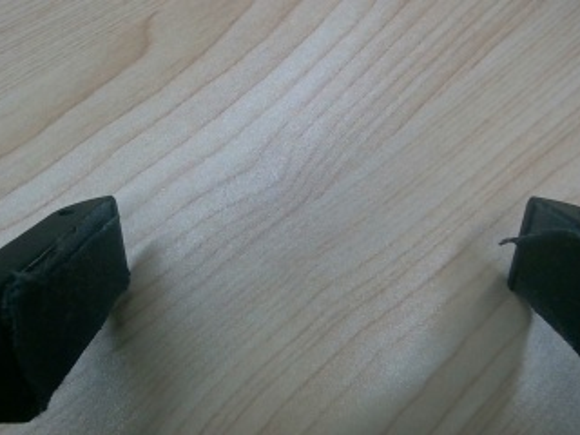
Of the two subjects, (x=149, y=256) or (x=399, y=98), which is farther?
(x=399, y=98)

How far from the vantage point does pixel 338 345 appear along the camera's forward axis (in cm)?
9.3

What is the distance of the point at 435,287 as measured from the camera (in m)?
0.099

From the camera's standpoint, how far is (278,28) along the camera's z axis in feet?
0.444

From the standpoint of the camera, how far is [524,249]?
84mm

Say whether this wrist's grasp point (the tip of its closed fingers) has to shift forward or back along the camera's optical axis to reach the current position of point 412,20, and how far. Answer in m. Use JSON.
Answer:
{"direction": "forward", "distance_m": 0.026}

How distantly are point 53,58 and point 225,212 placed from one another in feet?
0.270

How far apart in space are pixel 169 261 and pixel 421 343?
0.065m

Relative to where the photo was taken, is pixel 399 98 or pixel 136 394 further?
pixel 399 98

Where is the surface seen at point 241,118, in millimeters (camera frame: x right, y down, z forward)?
(-15, -30, 119)

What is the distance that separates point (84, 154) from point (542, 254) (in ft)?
0.390

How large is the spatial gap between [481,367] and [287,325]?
0.046 metres

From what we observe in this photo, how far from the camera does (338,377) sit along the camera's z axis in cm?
9.0

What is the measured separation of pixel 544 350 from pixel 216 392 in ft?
0.255

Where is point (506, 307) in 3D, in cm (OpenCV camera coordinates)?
(5.3, 2.2, 9.7)

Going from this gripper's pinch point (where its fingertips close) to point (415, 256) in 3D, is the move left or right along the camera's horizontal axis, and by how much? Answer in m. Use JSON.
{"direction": "right", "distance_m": 0.023}

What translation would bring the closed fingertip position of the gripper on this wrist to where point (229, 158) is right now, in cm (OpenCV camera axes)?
(-2.7, -1.9, 0.2)

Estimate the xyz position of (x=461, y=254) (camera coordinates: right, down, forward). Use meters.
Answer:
(0.045, 0.010, 0.103)

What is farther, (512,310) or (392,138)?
(392,138)

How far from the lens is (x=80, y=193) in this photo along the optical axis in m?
0.109

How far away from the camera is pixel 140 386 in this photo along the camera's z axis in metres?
0.089

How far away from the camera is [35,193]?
0.109m

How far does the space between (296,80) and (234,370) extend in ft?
0.288

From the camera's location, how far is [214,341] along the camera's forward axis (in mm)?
93

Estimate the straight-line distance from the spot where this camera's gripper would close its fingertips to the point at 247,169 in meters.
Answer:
0.027
